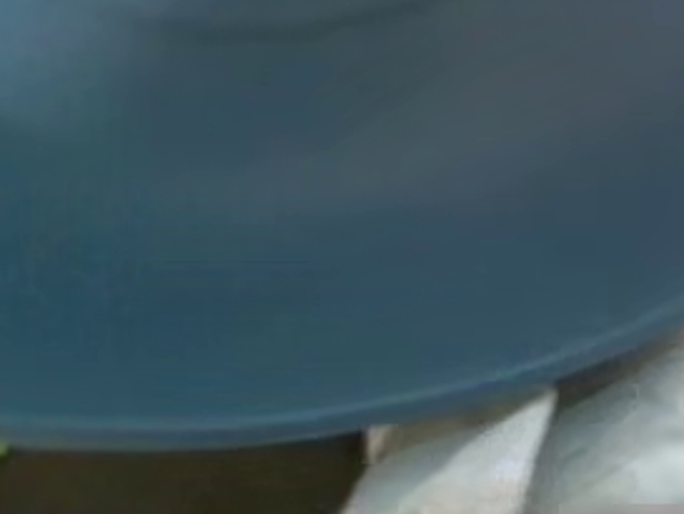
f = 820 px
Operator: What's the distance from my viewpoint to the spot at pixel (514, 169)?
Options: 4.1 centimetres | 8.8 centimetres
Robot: 8.8 centimetres
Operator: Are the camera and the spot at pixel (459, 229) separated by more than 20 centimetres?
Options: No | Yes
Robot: No
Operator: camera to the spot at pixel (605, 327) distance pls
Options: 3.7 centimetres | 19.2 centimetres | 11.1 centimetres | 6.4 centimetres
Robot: 6.4 centimetres
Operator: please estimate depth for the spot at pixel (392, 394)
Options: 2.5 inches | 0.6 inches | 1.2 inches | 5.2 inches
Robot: 2.5 inches
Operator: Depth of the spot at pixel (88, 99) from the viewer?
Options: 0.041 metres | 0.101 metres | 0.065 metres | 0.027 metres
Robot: 0.101 metres
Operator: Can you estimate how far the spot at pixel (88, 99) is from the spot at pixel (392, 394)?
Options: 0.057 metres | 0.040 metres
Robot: 0.057 metres
